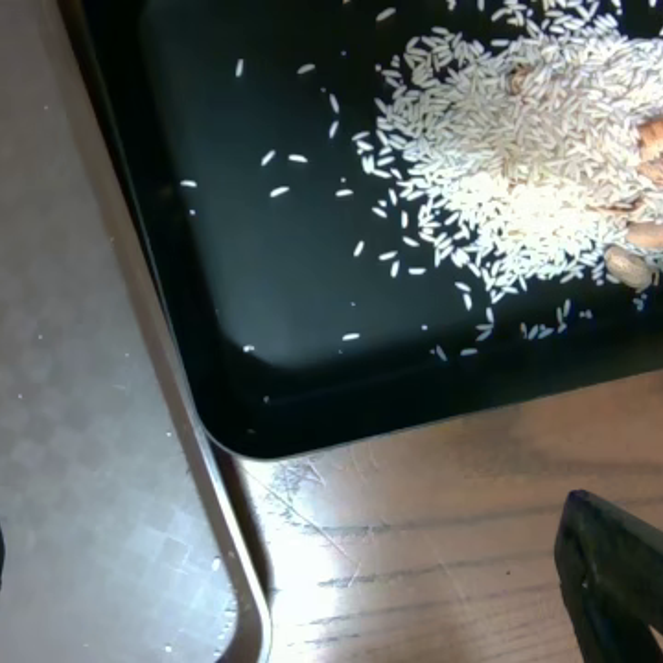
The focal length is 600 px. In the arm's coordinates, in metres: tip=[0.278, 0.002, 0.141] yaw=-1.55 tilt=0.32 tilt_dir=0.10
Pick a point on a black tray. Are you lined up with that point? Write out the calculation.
Black tray: at (266, 286)
Going straight down, the gripper lands at: (278, 373)
Offset right in the image ≈ -0.005 m
Offset up in the image ≈ 0.035 m
Image right, in the arm's axes = (cos(yaw), sin(yaw)) = (cos(-1.55), sin(-1.55)) = (0.021, -1.000)
Image up, in the arm's axes = (-sin(yaw), cos(yaw)) = (1.000, 0.021)
Move = offset right × image right + offset up × image up = -0.005 × (0.021, -1.000) + 0.035 × (1.000, 0.021) = (0.035, 0.006) m
Goal = tip + move = (0.278, 0.002) + (0.035, 0.006) = (0.313, 0.008) m
Length of the move = √(0.035² + 0.006²) = 0.036 m
Lined up (within 0.02 m)? 0.036 ≥ 0.02, so no
